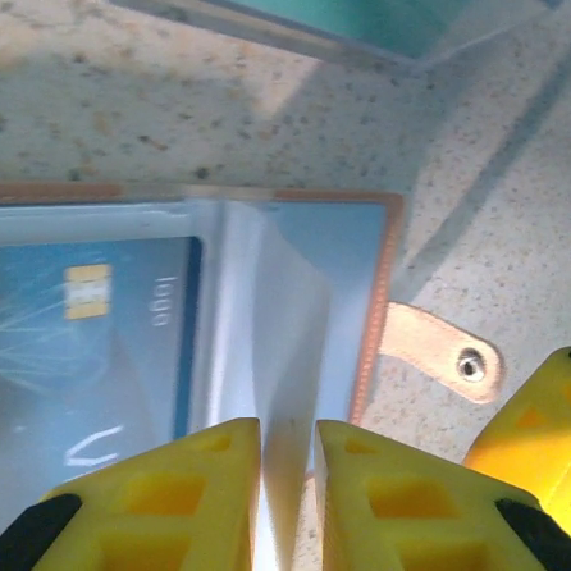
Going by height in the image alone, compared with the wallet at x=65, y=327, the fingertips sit lower.
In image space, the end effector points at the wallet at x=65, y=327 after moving up.
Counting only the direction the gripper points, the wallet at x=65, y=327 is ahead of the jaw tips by 1.3 cm.
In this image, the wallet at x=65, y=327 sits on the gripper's left.
